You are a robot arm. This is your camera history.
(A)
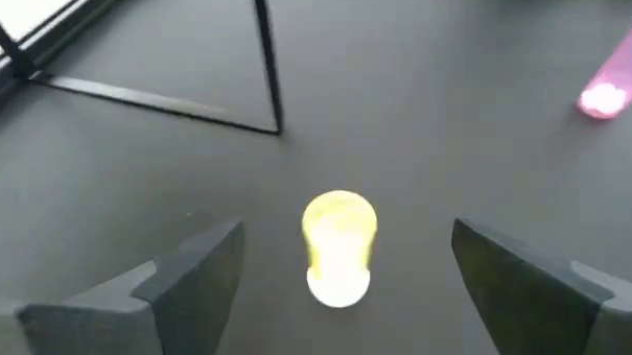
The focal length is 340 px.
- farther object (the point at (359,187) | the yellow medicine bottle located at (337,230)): The point at (359,187)
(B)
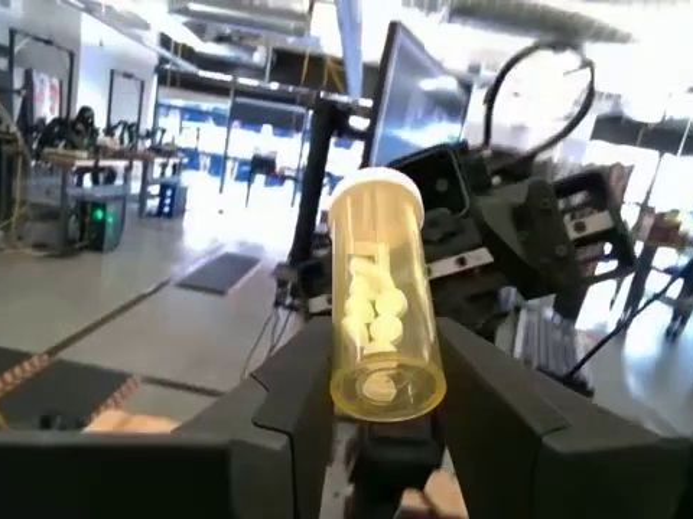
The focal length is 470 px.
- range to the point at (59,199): 414.4 cm
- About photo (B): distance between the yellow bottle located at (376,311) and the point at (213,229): 591.5 cm
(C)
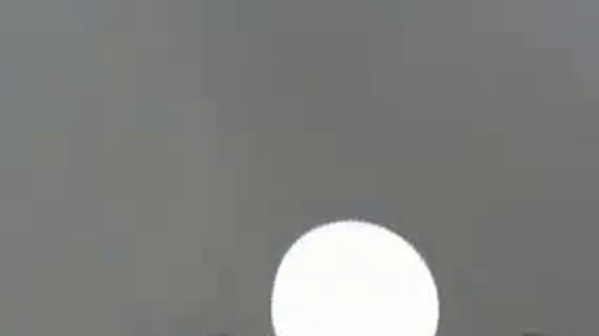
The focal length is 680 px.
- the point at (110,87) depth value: 18.8 cm
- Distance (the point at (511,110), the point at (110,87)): 11.1 cm
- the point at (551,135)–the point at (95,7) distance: 13.4 cm
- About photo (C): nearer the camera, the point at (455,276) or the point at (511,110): The point at (455,276)
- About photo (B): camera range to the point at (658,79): 420.5 cm
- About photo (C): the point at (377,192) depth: 17.8 cm
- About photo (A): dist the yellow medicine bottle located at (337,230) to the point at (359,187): 7.9 cm
